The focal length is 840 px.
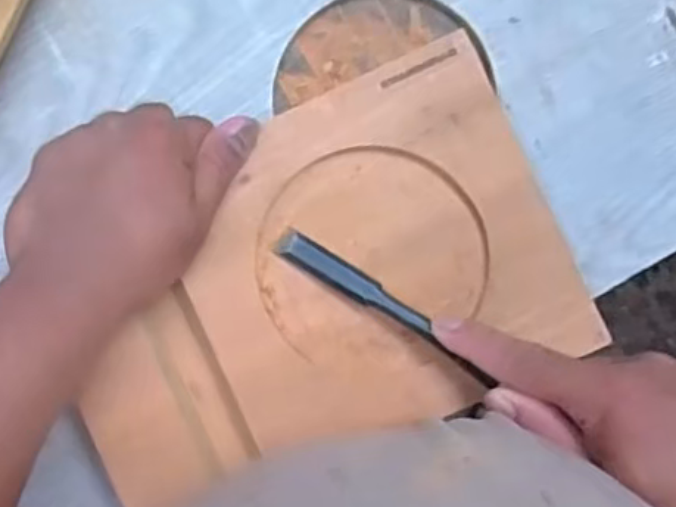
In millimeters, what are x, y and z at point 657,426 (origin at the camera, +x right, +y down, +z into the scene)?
(124, 71, 360)

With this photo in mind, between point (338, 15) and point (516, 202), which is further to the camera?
point (338, 15)

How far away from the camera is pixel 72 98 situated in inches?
18.14

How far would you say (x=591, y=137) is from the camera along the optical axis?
0.486 meters

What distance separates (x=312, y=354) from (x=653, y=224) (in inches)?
7.61

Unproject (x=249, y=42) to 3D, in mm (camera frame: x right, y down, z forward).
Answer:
(-51, -114, 474)

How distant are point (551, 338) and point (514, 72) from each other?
5.80 inches

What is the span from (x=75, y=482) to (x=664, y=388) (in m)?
0.287

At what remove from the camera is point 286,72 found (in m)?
0.480

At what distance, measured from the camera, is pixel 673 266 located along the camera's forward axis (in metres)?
1.420

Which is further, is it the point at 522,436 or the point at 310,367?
the point at 310,367

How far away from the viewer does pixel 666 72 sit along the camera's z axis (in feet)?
1.636

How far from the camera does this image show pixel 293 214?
433 mm

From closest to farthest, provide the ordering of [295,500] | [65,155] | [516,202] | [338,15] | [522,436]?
[295,500], [522,436], [65,155], [516,202], [338,15]

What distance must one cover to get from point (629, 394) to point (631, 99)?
7.43 inches

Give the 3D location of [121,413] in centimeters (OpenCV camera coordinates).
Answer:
(-10.7, 7.9, 39.9)

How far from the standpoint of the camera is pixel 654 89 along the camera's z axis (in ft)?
1.625

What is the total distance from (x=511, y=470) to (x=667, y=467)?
78 mm

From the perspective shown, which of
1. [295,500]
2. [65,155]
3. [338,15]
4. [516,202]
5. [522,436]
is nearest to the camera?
[295,500]

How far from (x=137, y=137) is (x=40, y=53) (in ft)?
0.375

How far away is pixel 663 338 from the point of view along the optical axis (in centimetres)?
137.1

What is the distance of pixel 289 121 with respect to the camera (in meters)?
0.436
